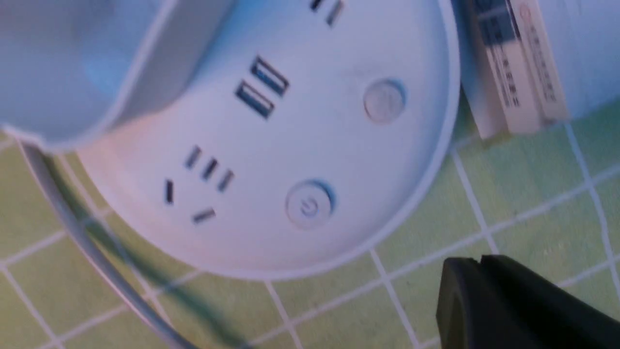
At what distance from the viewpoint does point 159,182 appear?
14.8 cm

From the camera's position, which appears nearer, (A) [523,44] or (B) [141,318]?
(A) [523,44]

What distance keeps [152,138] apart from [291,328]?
0.331ft

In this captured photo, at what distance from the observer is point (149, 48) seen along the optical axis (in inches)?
3.45

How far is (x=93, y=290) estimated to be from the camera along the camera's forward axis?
0.186 meters

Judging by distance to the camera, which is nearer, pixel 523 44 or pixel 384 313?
pixel 523 44

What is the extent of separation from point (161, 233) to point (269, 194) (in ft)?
0.133

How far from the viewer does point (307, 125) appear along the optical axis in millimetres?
145

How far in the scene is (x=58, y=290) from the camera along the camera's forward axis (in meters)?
0.185

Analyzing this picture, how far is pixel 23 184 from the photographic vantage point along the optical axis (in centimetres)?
17.1

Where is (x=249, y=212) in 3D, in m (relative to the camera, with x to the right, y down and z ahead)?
(-0.022, 0.011, 0.153)

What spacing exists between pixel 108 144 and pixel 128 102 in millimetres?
56

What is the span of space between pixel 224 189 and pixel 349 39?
6.5cm

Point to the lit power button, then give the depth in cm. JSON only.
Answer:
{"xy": [308, 208], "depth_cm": 15.2}

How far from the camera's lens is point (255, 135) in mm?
145

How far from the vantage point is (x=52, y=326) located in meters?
0.188

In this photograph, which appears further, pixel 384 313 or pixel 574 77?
pixel 384 313

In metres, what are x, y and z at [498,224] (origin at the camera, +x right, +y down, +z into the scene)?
(0.078, 0.019, 0.184)
